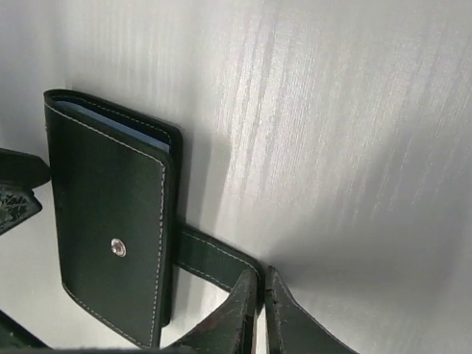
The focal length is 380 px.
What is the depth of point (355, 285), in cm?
13.4
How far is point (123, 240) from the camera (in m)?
0.164
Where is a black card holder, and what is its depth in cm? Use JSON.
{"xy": [115, 156], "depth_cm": 14.9}
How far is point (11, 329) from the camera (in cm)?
30.5
